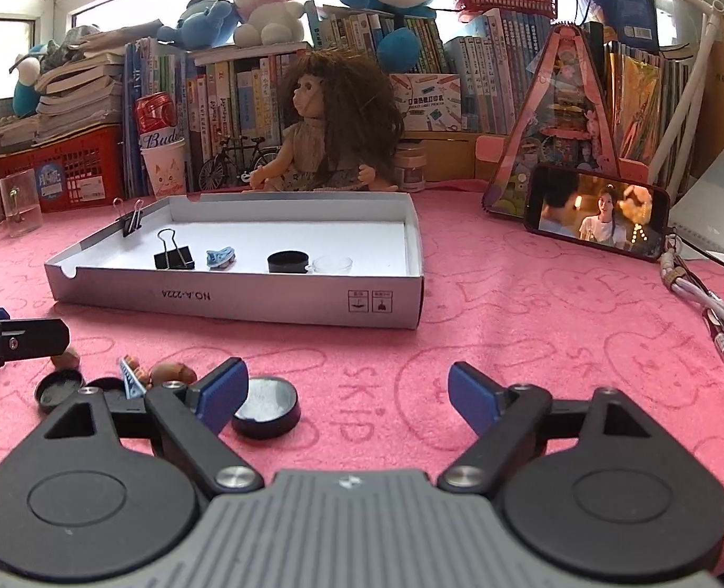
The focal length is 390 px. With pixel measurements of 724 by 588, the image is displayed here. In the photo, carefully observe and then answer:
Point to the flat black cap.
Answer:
(59, 389)

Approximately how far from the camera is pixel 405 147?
558 mm

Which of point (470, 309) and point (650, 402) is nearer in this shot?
point (650, 402)

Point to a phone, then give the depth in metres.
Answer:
[596, 219], 0.364 metres

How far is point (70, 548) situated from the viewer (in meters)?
0.03

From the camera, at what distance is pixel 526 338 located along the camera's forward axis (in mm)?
227

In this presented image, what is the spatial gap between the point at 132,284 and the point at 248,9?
0.64 meters

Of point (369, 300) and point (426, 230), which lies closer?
point (369, 300)

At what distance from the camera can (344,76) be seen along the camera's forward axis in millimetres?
458

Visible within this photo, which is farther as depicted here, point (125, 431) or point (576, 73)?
point (576, 73)

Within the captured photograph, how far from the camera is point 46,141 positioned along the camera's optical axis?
1.724ft

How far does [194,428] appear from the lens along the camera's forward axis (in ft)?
0.23

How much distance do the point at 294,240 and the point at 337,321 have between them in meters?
0.17

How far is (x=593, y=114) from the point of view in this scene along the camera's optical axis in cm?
35.6

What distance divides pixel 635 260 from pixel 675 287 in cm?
7.8

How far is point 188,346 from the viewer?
0.22 metres

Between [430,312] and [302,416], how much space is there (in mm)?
121

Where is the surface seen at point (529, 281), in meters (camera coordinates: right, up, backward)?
(0.136, 0.008, -0.298)

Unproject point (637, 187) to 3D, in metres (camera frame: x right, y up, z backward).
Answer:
(0.296, 0.109, -0.333)
